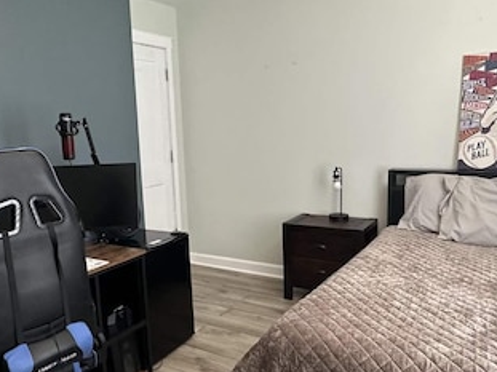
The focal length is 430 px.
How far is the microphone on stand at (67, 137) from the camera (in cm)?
245.1
